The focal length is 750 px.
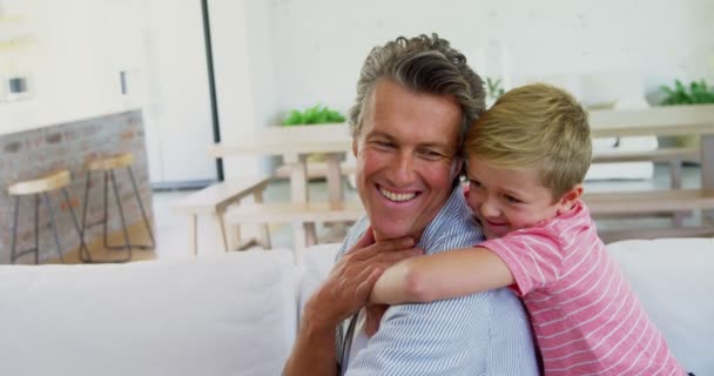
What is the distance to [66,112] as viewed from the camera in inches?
229

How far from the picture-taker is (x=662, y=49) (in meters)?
8.26

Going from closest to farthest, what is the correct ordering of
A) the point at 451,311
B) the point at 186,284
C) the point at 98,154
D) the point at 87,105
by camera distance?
the point at 451,311 → the point at 186,284 → the point at 98,154 → the point at 87,105

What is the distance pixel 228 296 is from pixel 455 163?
687mm

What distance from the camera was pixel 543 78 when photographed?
847 cm

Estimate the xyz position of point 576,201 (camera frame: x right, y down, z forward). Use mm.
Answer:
(399, 25, 1367)

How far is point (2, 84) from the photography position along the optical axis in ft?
22.4

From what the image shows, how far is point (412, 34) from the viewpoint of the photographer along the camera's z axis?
8.86 metres

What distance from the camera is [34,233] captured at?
16.5 ft

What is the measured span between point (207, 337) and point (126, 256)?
4015 millimetres

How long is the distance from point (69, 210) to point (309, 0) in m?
4.38

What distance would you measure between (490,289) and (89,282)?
1032mm

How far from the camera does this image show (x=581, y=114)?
1.25 meters

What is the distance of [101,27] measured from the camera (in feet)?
26.1

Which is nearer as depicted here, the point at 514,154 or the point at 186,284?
the point at 514,154

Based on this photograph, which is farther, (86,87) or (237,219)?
(86,87)

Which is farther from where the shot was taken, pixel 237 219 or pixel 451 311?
pixel 237 219

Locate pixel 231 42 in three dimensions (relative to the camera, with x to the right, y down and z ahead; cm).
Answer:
(-131, -152, 788)

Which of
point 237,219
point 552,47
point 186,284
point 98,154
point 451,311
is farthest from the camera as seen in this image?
point 552,47

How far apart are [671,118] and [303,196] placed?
2.23 m

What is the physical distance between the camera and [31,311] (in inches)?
67.6

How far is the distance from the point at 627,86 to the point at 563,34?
0.95 m

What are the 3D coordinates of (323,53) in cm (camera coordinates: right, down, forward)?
(-40, -159, 888)
